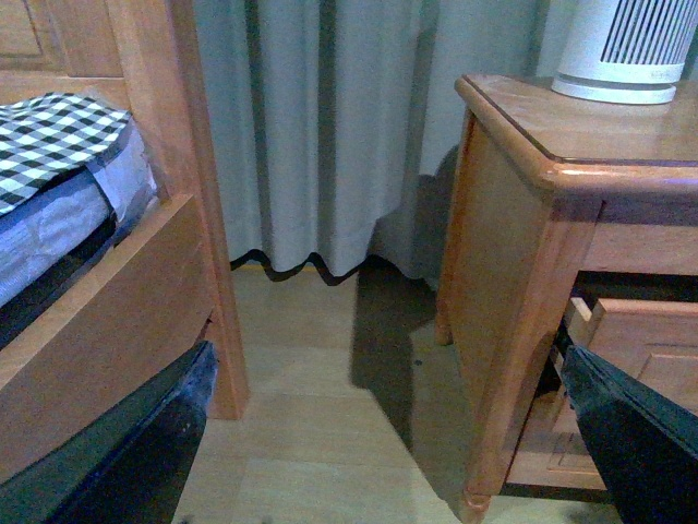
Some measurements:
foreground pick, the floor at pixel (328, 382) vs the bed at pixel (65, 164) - The bed
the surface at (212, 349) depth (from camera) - 101 mm
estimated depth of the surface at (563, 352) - 385 mm
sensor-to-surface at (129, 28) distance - 386 mm
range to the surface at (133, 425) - 72 mm
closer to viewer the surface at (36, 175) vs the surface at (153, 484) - The surface at (153, 484)
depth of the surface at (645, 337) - 370 mm
